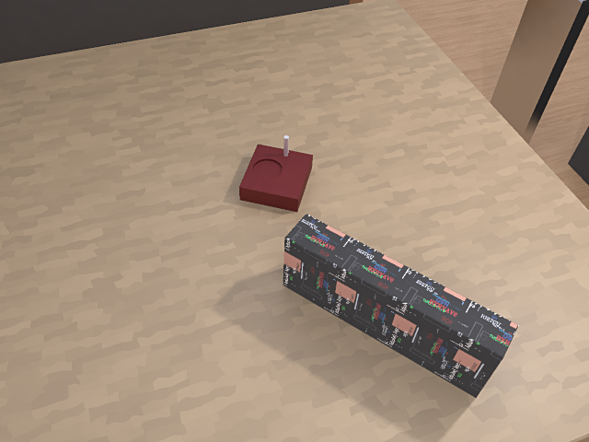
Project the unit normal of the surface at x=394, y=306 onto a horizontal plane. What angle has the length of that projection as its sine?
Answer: 90 degrees
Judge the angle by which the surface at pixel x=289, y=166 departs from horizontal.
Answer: 0 degrees
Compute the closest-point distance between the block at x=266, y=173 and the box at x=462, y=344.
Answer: 6.8cm
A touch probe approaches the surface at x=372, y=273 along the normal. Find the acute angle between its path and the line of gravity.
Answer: 0 degrees
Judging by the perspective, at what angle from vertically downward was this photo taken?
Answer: 40 degrees
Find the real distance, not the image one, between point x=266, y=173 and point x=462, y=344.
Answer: 29.1cm
